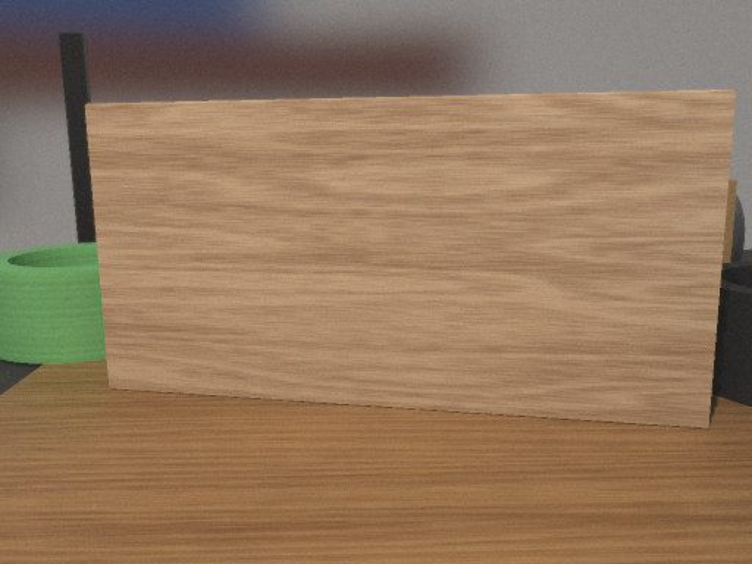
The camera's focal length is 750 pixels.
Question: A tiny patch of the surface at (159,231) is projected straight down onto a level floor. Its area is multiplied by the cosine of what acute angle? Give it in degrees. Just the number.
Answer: 90

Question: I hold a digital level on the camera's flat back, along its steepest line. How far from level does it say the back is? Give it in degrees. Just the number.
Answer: 79

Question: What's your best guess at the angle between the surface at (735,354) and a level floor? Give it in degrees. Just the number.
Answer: 90

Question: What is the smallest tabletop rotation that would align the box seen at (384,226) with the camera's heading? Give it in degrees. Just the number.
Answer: 78

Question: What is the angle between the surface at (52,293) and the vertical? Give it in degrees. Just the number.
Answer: 0

